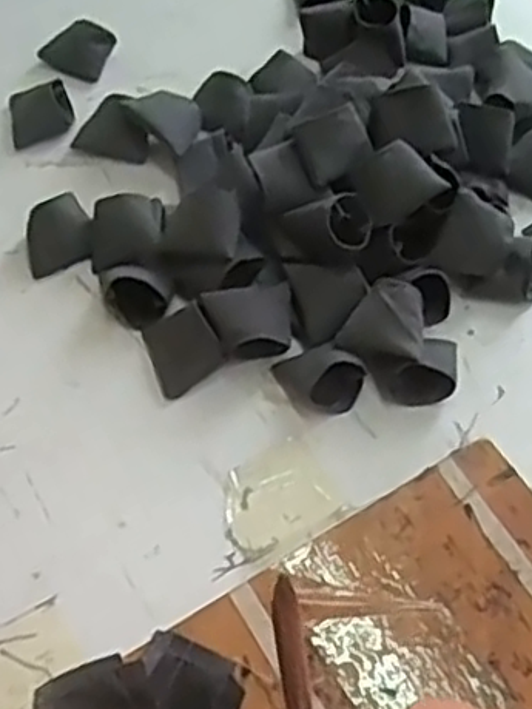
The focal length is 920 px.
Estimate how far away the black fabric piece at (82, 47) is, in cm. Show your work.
Opposite edges: (41, 47), (100, 76)
Real size ≈ 4.2 cm
Size in the image = √((100 - 41)² + (76 - 47)²) = 66 px
Distance = focal length × real size / size in the image = 920 × 4.2 / 66 = 58.5 cm
